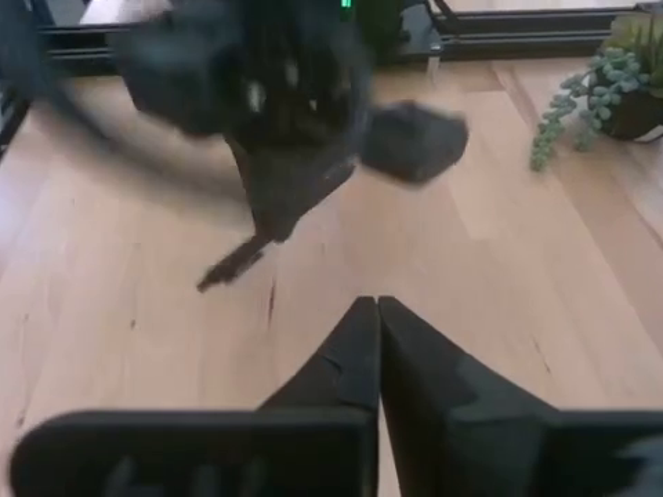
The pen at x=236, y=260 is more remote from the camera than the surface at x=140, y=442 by 27.7 centimetres.
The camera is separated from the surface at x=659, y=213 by 34.5 centimetres.
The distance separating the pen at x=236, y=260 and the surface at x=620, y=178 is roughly 31.9 centimetres.
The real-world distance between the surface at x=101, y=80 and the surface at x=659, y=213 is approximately 51.6 centimetres.
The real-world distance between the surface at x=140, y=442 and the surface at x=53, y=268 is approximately 32.3 centimetres.
